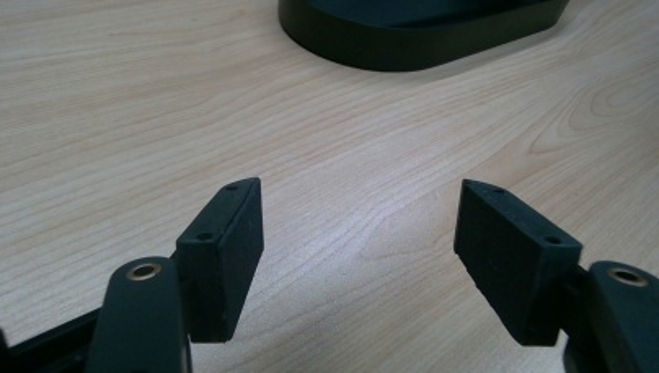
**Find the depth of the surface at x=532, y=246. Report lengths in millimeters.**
Roughly 70 millimeters.

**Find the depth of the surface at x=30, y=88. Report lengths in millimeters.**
Roughly 197 millimeters.

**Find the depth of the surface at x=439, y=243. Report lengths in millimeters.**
Roughly 159 millimeters.

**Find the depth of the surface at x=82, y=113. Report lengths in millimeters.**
Roughly 189 millimeters.

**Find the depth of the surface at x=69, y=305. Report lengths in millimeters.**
Roughly 126 millimeters.

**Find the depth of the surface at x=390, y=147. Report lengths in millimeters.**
Roughly 196 millimeters.

